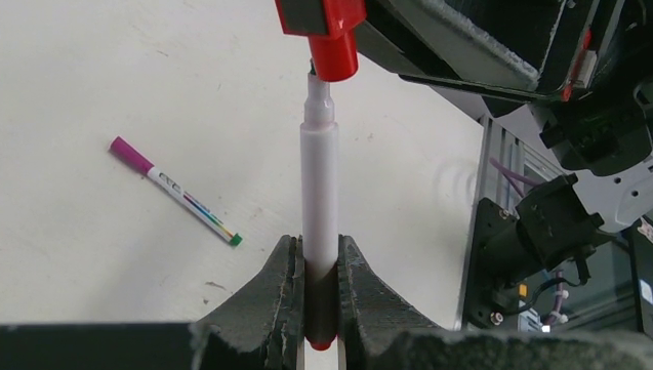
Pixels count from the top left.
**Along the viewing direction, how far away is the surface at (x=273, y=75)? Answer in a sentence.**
The camera is separated from the surface at (x=273, y=75) by 0.541 meters.

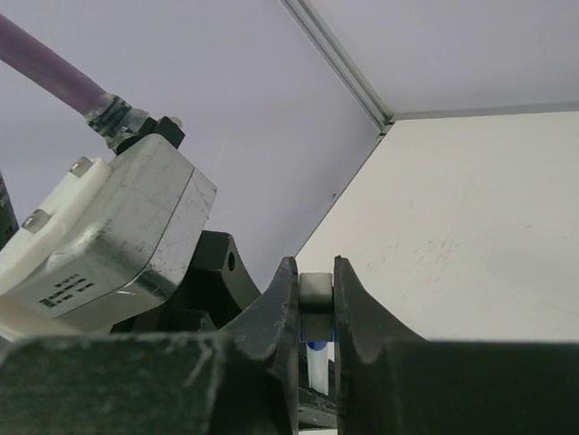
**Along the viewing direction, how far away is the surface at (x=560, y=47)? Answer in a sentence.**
The camera is separated from the surface at (x=560, y=47) by 0.431 meters.

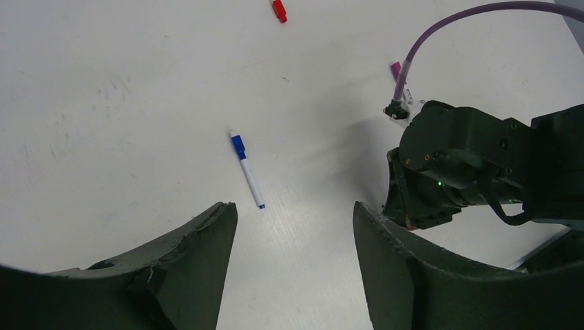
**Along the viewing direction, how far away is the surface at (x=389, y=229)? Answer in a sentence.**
The camera is separated from the surface at (x=389, y=229) by 0.101 meters.

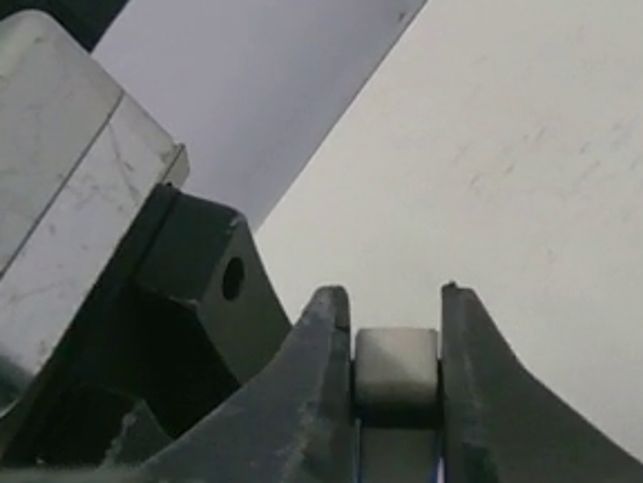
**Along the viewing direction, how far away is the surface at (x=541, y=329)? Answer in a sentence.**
The camera is separated from the surface at (x=541, y=329) by 0.463 meters.

